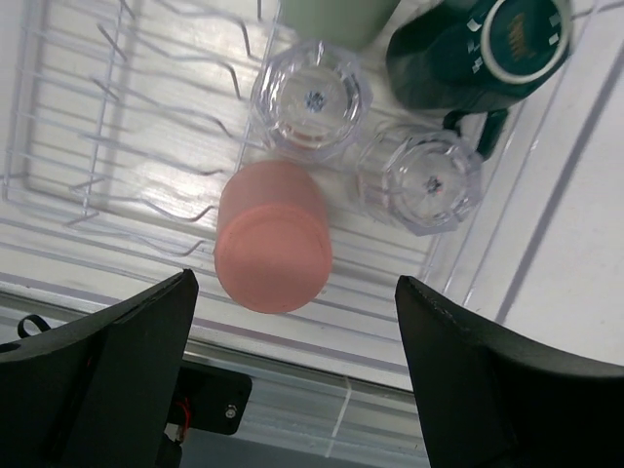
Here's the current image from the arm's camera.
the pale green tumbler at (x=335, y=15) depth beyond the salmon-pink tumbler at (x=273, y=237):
34mm
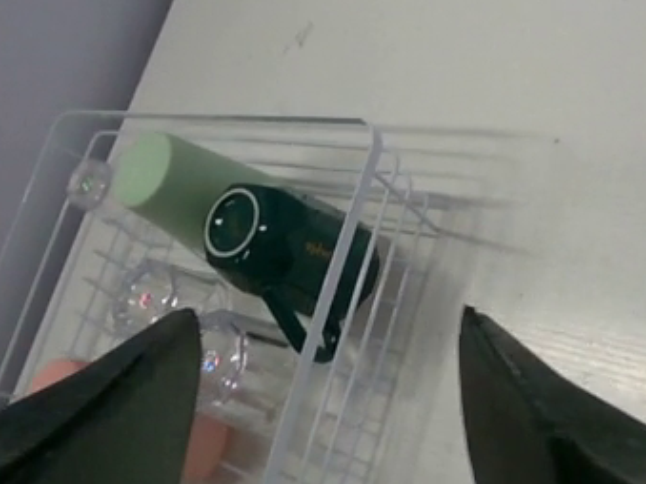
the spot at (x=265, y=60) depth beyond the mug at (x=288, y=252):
267mm
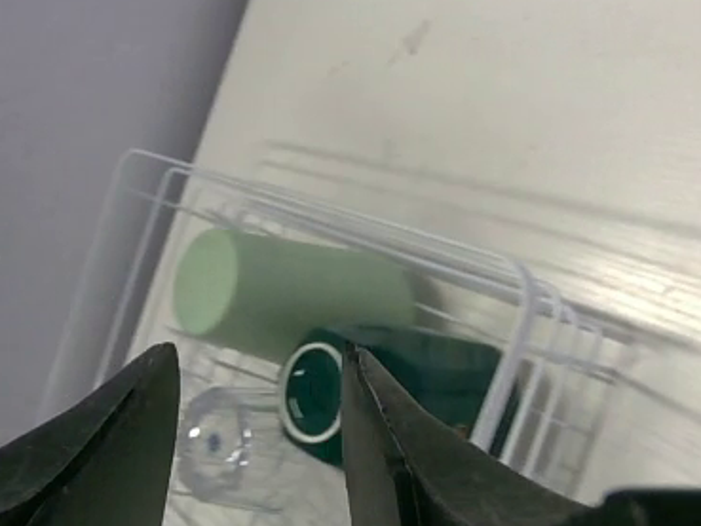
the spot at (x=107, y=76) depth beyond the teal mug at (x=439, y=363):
334mm
